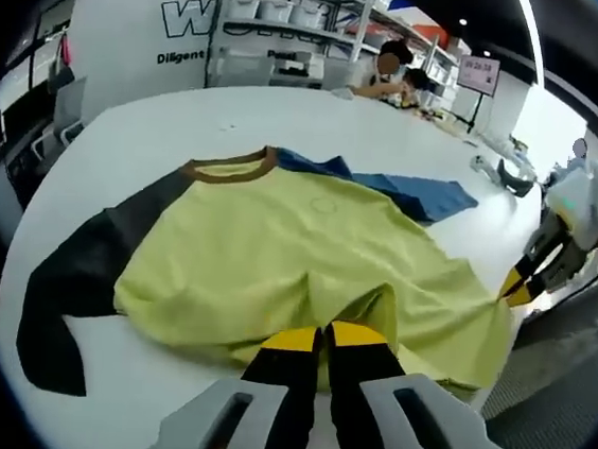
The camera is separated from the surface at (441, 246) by twenty-five centimetres.
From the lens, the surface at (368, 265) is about twenty-one centimetres away.
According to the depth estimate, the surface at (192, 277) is seventeen centimetres from the camera.
